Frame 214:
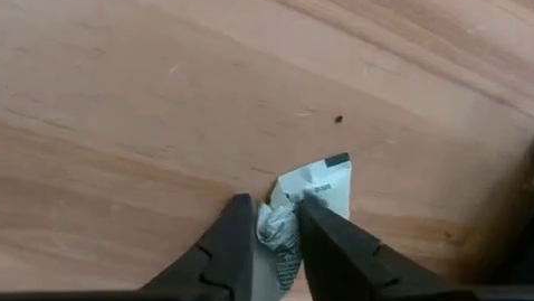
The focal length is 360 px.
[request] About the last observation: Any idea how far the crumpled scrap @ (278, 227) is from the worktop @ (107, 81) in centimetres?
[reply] 5.7 centimeters.
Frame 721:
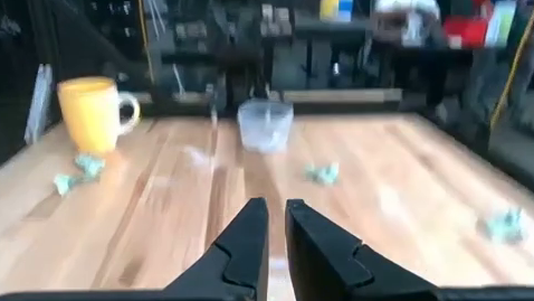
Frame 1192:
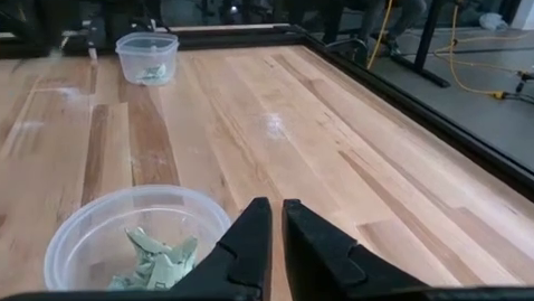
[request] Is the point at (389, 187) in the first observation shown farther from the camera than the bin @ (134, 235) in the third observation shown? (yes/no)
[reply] No.
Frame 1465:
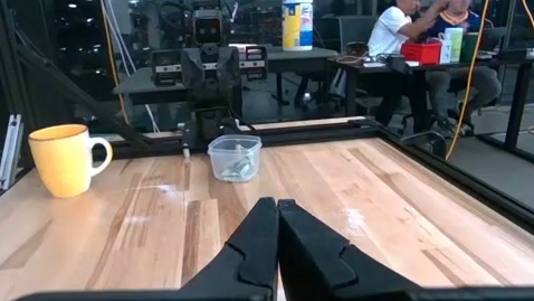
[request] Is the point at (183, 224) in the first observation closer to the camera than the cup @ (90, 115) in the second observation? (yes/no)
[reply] Yes.
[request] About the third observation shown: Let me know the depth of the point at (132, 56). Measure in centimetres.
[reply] 52.0 centimeters.
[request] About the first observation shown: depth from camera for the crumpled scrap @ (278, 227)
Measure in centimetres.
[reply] 10.0 centimeters.
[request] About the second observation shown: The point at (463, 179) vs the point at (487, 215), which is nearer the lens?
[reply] The point at (487, 215).
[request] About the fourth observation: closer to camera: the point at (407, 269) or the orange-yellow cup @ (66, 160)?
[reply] The point at (407, 269).
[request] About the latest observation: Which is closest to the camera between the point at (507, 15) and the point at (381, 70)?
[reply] The point at (381, 70).
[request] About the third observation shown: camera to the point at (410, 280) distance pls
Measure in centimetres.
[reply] 6.2 centimeters.
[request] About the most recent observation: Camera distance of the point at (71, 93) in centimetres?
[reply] 68.5 centimeters.
